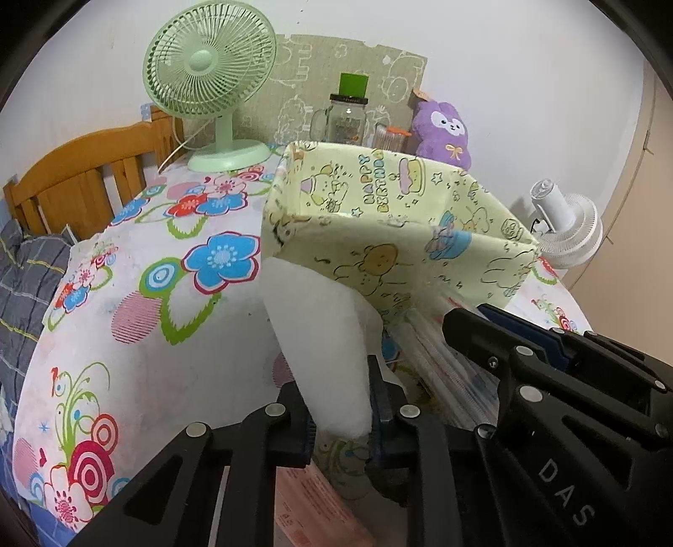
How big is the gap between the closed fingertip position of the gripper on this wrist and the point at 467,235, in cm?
10.0

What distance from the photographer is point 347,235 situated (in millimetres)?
122

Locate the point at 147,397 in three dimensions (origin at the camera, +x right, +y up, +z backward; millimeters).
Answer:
(-134, -72, -134)

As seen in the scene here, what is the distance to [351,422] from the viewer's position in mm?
73

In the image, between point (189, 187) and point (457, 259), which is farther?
point (189, 187)

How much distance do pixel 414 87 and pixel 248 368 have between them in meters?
0.648

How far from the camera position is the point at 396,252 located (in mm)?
133

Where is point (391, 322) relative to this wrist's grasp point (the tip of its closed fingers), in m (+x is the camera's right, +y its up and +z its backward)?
(0.038, 0.014, -0.055)

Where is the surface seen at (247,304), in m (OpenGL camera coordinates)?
(-0.075, -0.009, -0.204)

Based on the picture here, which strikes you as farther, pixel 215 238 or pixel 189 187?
pixel 189 187

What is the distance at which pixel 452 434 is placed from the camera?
67 mm

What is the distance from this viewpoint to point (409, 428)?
0.069 metres

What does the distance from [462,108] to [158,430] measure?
0.799 metres

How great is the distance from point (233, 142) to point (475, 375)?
591 millimetres

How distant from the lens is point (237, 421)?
0.139 meters

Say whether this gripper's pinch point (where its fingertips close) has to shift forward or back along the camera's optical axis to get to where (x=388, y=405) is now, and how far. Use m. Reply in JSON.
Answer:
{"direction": "back", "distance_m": 0.053}

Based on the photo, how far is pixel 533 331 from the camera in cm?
9.0

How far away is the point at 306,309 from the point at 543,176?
0.985 metres

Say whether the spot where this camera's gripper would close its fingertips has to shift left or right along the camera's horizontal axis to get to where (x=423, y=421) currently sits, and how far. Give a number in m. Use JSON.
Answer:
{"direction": "right", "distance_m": 0.026}

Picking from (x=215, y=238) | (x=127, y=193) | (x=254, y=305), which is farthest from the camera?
(x=127, y=193)

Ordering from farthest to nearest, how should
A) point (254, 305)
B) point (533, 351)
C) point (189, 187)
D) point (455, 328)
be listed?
point (189, 187)
point (254, 305)
point (455, 328)
point (533, 351)

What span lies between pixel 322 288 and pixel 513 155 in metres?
0.836

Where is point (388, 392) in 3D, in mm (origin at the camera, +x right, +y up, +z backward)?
(17, -35, -86)

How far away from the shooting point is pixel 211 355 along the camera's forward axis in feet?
0.549

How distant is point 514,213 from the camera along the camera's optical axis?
73.3 cm

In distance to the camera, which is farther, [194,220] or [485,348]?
[194,220]

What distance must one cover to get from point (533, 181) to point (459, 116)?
408 mm
